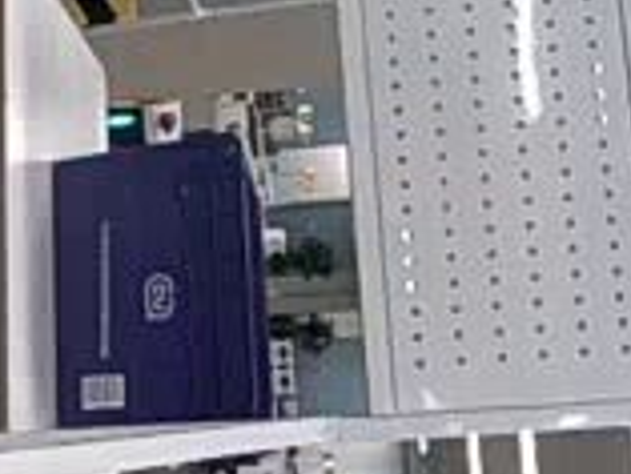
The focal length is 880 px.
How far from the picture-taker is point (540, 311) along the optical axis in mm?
550

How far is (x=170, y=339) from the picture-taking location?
1.36 metres

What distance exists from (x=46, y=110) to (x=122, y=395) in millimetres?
505

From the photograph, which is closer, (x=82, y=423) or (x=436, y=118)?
(x=436, y=118)

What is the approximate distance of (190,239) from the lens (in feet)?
4.55

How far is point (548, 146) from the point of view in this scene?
566 mm

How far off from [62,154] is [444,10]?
1.08 metres

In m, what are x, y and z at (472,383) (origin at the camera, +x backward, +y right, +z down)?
(-0.544, 0.094, 0.090)

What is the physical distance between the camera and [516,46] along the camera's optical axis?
574 millimetres

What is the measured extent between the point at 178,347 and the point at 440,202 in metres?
0.87

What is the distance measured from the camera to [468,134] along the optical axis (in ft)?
1.86

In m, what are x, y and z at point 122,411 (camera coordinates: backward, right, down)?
(-1.339, -0.305, 0.275)

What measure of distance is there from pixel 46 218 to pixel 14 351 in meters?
0.26

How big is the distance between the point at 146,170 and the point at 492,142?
0.94 m

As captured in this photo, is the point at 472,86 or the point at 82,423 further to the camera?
the point at 82,423

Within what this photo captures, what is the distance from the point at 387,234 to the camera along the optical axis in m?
0.56

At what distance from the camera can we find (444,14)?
1.891ft

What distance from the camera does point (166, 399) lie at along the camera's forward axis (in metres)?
1.33

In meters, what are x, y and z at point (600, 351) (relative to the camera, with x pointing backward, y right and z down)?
(-0.547, 0.170, 0.070)

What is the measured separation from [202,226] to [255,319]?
17.0 cm
